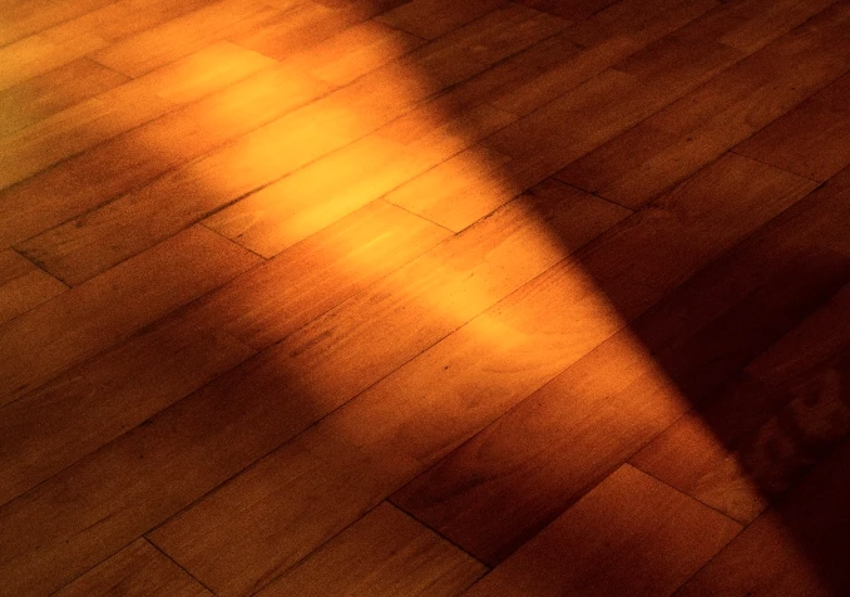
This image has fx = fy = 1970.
From this vantage point, how far off is the wooden floor plank located at 473,374?
=> 1.72 m
